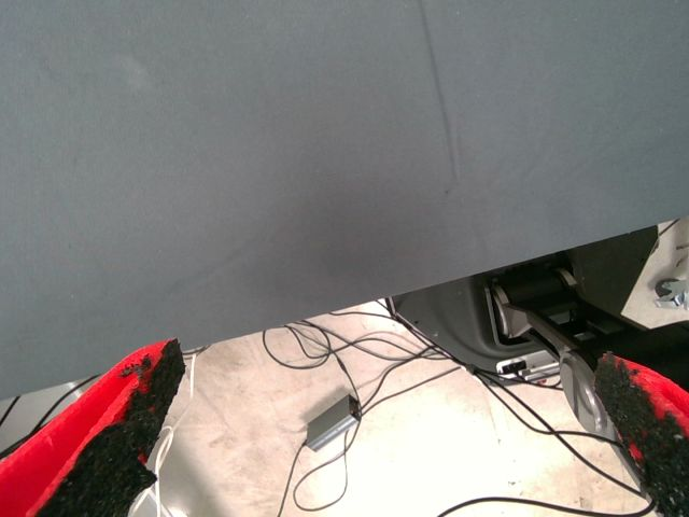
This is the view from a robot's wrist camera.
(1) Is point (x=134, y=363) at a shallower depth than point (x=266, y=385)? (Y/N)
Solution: Y
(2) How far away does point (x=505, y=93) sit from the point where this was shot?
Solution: 10.4 inches
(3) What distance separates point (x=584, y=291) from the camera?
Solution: 39.7 inches
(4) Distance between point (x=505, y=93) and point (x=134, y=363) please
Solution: 10.3 inches
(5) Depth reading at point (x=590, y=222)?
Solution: 11.9 inches
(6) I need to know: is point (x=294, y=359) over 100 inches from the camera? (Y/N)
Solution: N
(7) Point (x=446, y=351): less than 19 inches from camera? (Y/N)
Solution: N
